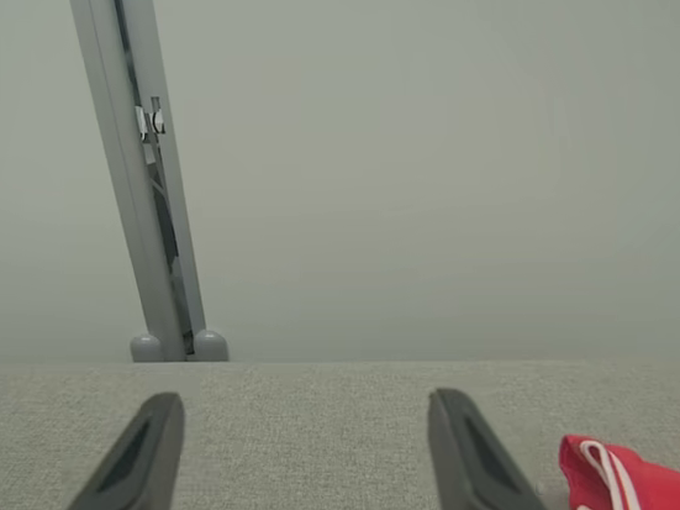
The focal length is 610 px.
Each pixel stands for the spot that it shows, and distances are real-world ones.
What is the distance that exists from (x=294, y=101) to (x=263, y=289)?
0.206 meters

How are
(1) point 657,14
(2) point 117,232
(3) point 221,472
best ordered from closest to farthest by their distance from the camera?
1. (3) point 221,472
2. (1) point 657,14
3. (2) point 117,232

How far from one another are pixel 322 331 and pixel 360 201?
16.0cm

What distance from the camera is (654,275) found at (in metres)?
0.651

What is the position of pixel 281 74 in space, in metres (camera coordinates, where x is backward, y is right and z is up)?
(-0.612, -0.058, 0.170)

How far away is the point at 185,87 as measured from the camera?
24.58 inches

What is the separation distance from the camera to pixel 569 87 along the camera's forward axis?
595 millimetres

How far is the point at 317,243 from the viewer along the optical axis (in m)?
0.670

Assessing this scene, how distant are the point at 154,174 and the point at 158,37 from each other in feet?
0.443

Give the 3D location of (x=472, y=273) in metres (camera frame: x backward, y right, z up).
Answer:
(-0.668, 0.139, -0.020)

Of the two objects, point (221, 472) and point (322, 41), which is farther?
point (322, 41)

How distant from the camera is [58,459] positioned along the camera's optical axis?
308mm

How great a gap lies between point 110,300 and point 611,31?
57.4cm

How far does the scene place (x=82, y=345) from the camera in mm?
725

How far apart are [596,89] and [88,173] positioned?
0.504 metres

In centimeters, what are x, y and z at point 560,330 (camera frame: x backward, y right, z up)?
(-68.3, 24.1, -8.3)

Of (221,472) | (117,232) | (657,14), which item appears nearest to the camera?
(221,472)

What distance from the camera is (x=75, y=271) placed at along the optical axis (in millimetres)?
690

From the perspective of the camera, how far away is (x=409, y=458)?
1.006 feet

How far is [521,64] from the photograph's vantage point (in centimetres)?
59.2

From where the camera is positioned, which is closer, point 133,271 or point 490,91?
point 490,91

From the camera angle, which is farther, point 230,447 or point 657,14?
point 657,14

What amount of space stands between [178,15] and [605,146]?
0.419 meters
